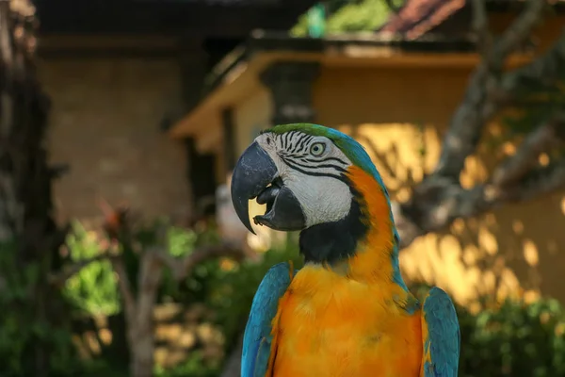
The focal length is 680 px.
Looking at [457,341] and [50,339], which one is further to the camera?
[50,339]

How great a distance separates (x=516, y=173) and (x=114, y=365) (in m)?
3.10

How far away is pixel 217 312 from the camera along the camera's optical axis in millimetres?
4902

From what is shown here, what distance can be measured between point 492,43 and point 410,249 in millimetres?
1971

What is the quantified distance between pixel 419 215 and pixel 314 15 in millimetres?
11256

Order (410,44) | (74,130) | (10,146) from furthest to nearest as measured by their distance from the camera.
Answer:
1. (74,130)
2. (410,44)
3. (10,146)

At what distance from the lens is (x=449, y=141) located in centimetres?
436

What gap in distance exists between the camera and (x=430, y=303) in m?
1.55

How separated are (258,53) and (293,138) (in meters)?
3.51

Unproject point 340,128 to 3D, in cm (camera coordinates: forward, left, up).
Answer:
(557, -47, 49)

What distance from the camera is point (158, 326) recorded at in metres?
5.31

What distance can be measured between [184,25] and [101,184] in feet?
7.37

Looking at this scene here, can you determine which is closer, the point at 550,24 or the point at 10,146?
the point at 10,146

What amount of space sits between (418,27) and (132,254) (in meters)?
3.26

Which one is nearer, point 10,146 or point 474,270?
point 10,146

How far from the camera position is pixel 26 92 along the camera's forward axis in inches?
166

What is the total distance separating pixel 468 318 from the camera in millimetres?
4559

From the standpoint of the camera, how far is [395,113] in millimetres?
5746

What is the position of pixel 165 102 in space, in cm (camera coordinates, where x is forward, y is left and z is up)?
(882, 151, 111)

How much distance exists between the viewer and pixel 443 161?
438 cm

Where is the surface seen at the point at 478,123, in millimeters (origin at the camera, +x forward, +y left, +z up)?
(4301, -1236, 406)

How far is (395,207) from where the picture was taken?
466cm

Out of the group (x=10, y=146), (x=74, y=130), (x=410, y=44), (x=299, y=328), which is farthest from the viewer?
(x=74, y=130)
